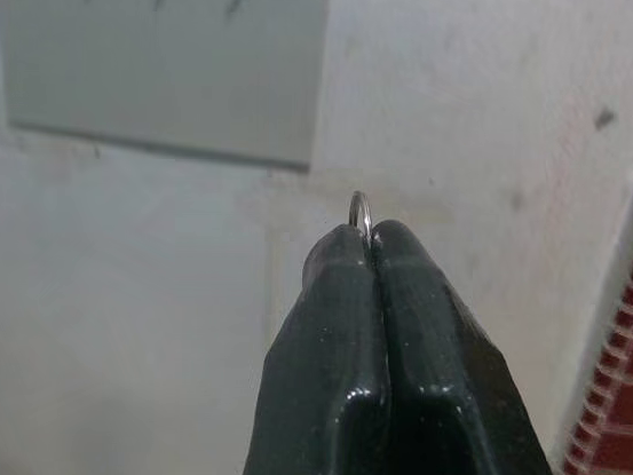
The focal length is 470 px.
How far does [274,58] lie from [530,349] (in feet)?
1.133

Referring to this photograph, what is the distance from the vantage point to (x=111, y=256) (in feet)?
1.590

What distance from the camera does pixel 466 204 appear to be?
394 mm

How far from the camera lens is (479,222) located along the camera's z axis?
39.7 cm

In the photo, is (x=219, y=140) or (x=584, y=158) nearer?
(x=584, y=158)

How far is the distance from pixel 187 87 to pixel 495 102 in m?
0.264

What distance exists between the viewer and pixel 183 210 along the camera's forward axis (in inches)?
17.73

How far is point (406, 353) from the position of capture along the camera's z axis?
61mm

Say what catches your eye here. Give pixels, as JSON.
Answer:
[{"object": "key ring", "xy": [359, 210]}]

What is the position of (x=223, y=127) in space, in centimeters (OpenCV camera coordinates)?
(-8.3, -9.9, 41.4)

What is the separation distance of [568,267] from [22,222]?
0.539m

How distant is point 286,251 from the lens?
44.2 cm

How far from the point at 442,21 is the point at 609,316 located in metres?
0.287

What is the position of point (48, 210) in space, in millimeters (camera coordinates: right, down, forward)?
(-277, -29, 482)

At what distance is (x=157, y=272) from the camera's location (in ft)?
1.573

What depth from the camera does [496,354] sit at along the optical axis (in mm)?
66

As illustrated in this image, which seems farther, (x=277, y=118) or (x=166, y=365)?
(x=166, y=365)

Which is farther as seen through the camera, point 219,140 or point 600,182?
point 219,140
